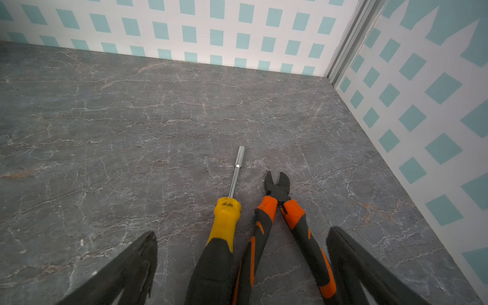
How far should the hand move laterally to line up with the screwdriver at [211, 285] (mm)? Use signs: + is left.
+21

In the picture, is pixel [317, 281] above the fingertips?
no

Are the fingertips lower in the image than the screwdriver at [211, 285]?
no

